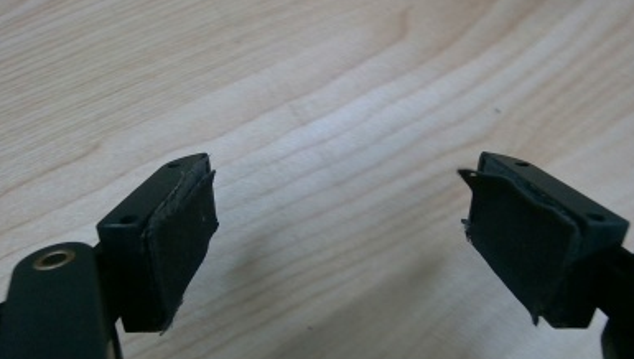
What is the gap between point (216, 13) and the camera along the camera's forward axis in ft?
0.508

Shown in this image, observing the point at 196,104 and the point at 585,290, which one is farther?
the point at 196,104

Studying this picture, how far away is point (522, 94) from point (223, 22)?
0.410ft

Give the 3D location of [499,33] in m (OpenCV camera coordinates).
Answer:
(0.076, -0.061, 0.149)

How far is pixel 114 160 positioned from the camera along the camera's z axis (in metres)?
0.128

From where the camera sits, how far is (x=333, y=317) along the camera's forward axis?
107mm

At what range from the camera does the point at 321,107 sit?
13.6 cm

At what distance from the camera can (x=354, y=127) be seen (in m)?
0.132

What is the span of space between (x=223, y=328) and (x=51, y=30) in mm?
144

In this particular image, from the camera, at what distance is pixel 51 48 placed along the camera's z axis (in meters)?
0.149

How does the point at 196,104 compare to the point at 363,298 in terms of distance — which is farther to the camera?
the point at 196,104

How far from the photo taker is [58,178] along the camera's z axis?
126 mm

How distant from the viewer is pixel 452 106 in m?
0.135

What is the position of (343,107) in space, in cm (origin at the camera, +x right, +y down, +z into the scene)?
(1.0, -2.7, 13.5)

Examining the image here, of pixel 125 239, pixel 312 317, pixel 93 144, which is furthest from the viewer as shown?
pixel 93 144

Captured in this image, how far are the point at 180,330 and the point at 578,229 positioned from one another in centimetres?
10.5

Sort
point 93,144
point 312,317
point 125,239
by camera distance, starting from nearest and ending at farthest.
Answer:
point 125,239 → point 312,317 → point 93,144

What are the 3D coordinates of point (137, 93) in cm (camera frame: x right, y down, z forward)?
(-7.0, -3.4, 13.9)

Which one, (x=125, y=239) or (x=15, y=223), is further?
(x=15, y=223)

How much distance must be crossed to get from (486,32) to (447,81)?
0.032 meters

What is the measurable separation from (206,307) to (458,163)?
96mm

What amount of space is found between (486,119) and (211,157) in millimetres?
102

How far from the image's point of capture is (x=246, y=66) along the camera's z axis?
14.4 cm
